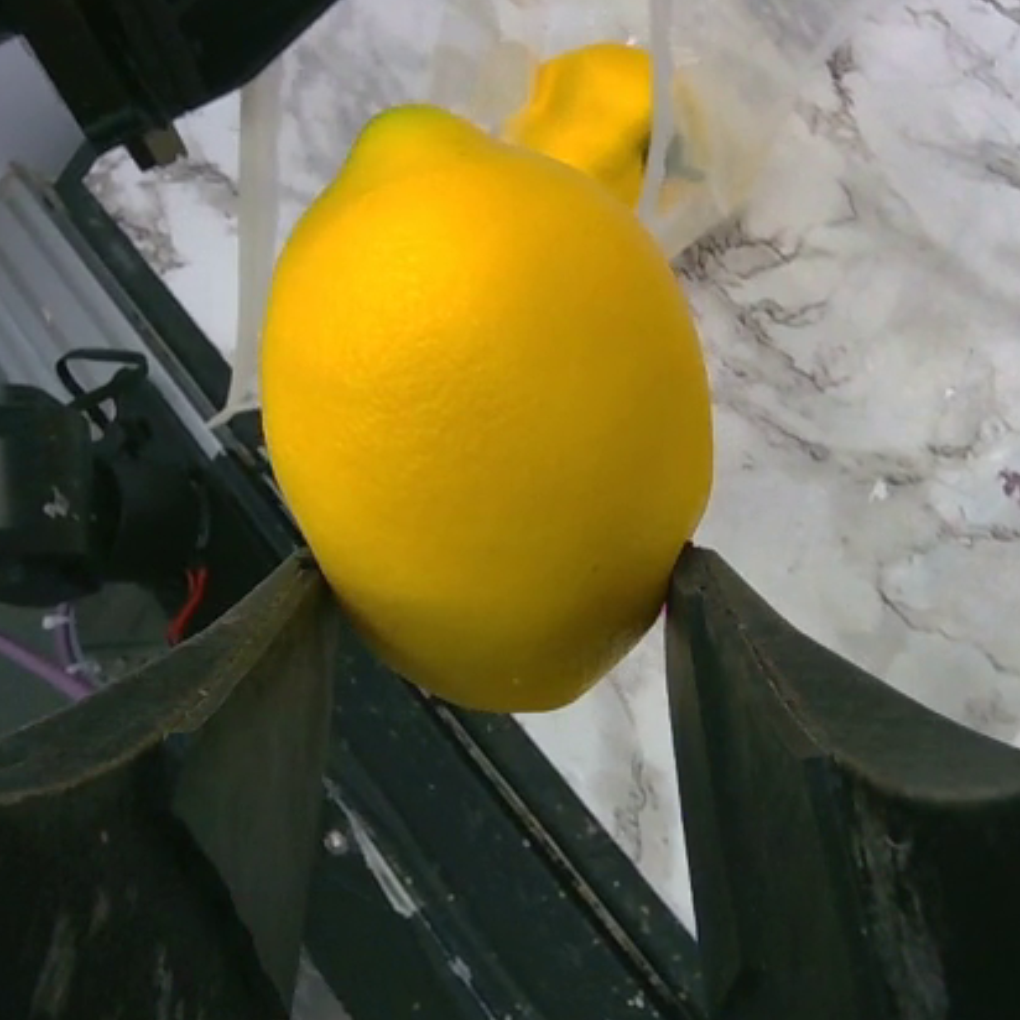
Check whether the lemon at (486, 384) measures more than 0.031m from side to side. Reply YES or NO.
YES.

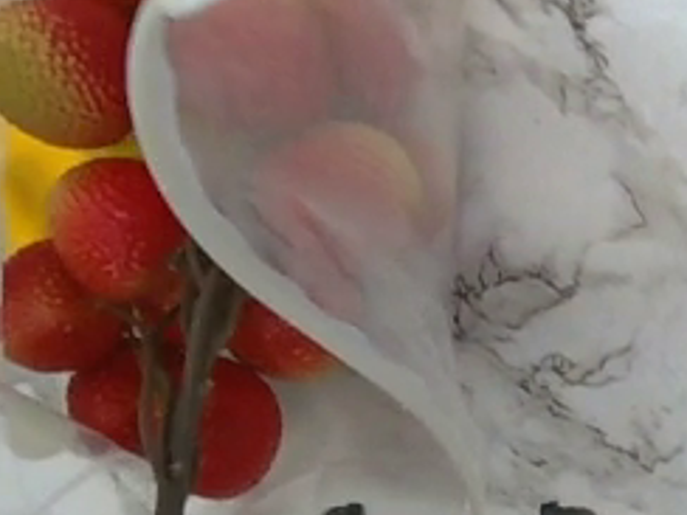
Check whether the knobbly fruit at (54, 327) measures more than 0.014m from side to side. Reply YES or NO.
YES.

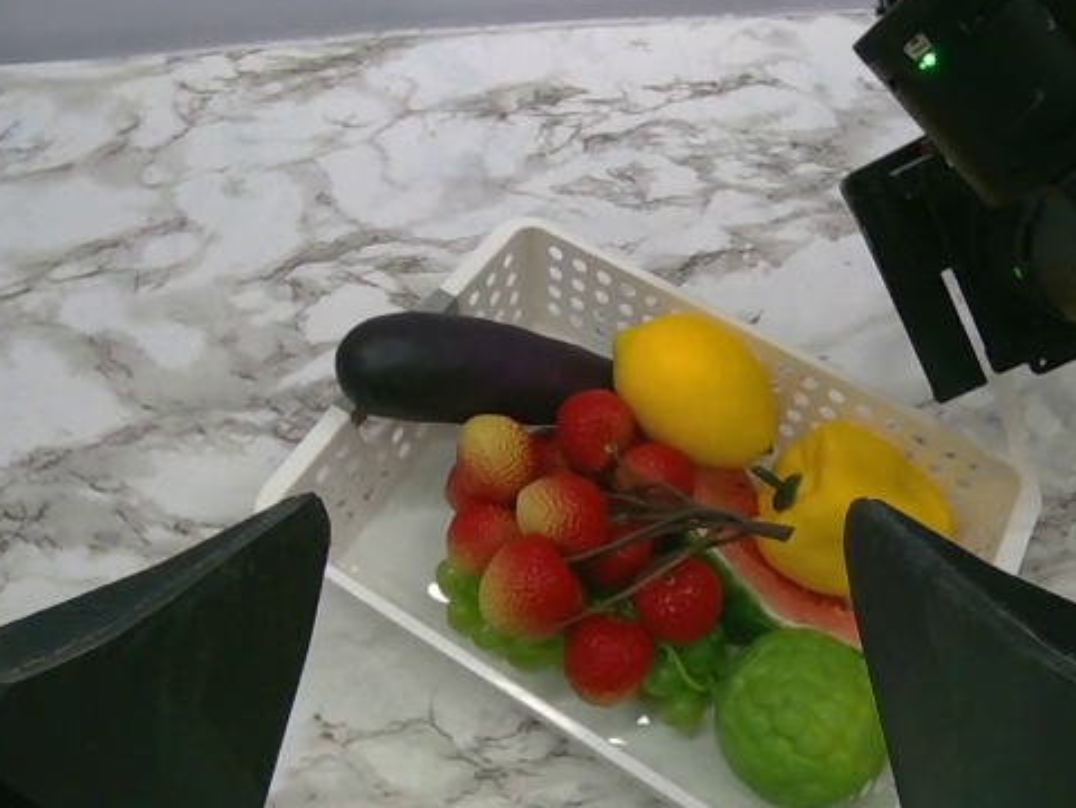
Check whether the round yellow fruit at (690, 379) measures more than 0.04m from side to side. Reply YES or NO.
YES.

